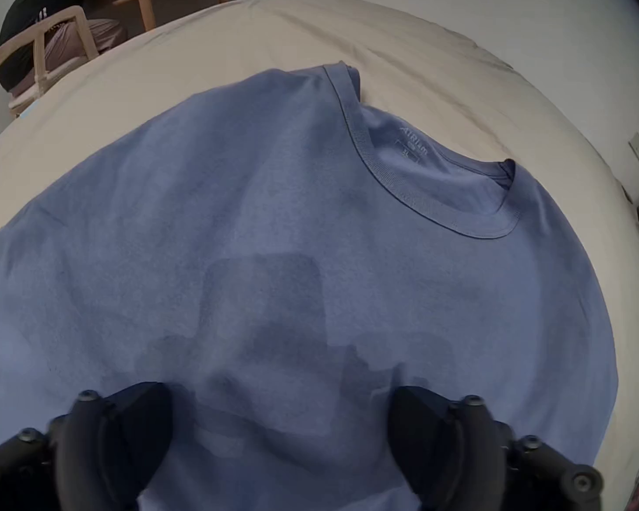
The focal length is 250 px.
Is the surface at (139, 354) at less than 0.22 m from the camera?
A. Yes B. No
A. Yes

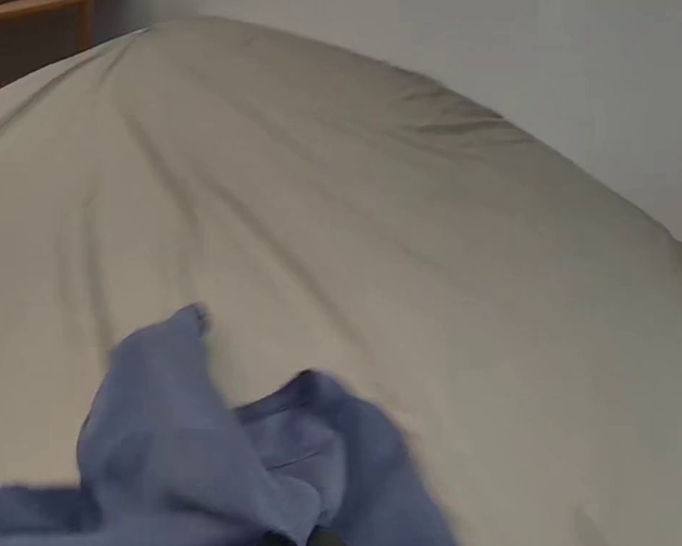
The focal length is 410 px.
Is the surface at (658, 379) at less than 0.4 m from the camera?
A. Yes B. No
B. No

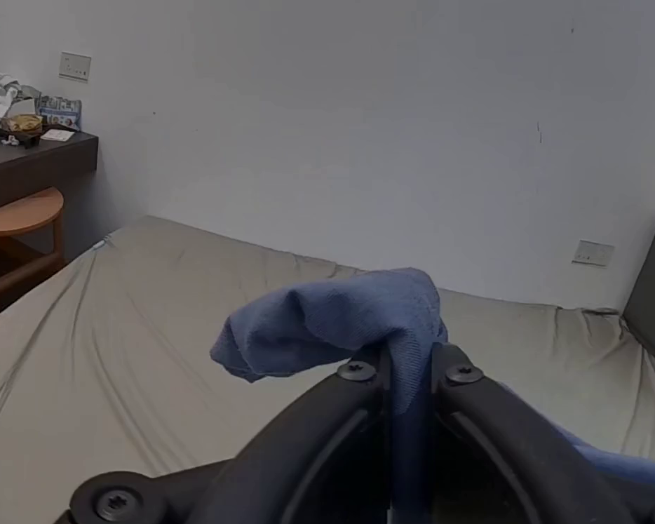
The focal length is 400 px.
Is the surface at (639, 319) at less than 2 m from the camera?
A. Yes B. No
A. Yes

